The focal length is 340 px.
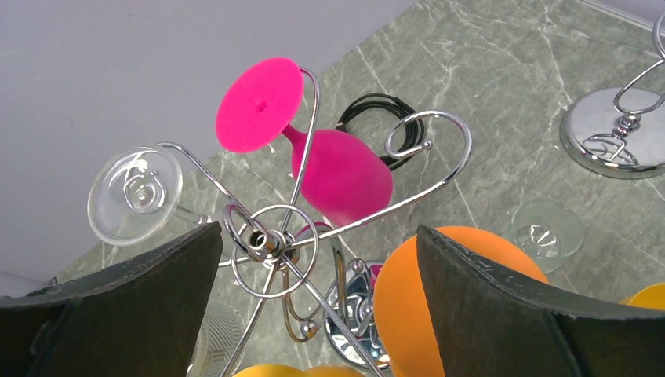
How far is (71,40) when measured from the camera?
452 millimetres

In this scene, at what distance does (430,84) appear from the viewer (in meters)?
0.620

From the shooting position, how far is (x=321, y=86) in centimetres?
69.7

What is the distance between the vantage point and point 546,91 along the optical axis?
0.548m

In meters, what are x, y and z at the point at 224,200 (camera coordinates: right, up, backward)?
(-0.202, -0.019, -0.638)

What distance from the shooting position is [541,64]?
573 mm

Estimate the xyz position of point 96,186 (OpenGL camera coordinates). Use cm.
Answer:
(-16.3, 0.3, -23.3)

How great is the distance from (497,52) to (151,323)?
2.253 feet

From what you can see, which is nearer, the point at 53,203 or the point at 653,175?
the point at 653,175

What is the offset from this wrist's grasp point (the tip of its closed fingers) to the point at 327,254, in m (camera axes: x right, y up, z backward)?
(0.000, -0.083, -0.384)

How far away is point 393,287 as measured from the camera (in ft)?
0.516

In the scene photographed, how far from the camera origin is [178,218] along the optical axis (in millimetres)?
646

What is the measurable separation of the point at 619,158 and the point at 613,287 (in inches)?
6.89

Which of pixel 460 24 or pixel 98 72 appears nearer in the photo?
pixel 98 72

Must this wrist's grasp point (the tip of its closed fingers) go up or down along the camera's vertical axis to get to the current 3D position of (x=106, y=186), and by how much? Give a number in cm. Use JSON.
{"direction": "up", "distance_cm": 2.0}

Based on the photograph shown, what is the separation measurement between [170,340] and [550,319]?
10.1 cm

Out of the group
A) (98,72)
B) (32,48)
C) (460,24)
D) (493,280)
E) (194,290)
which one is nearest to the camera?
(493,280)

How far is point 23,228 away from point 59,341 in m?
0.726

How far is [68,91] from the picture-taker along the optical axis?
48.9 cm

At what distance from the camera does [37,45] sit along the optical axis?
0.436m

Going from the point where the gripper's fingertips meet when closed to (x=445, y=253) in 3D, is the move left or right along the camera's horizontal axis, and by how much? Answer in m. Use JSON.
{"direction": "right", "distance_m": 0.043}

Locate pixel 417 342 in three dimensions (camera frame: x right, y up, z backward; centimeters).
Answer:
(3.6, -6.4, -14.2)

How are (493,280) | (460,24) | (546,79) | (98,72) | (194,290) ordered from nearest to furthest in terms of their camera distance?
(493,280)
(194,290)
(98,72)
(546,79)
(460,24)

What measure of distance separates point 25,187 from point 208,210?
28.7cm

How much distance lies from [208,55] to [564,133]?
0.575 m

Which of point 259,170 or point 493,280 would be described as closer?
point 493,280

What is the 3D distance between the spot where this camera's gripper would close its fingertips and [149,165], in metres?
0.145
